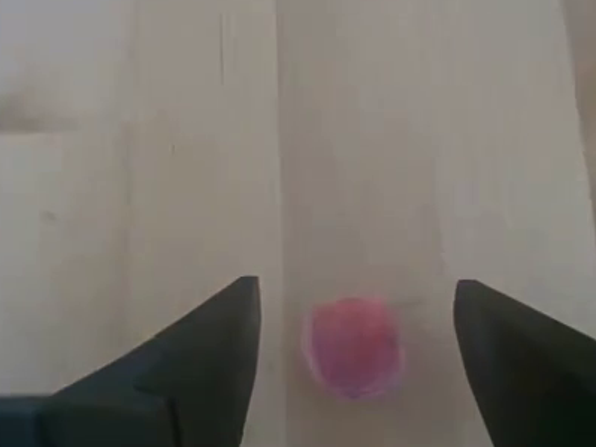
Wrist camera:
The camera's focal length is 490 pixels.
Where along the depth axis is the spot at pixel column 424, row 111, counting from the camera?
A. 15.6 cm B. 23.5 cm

A

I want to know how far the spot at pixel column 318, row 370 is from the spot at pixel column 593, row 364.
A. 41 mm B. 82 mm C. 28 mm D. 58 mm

B

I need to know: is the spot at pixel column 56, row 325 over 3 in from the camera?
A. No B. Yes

B

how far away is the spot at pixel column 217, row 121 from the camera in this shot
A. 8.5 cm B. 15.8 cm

B

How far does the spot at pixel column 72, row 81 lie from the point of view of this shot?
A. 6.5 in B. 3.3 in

A

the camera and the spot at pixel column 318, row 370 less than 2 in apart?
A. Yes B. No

B

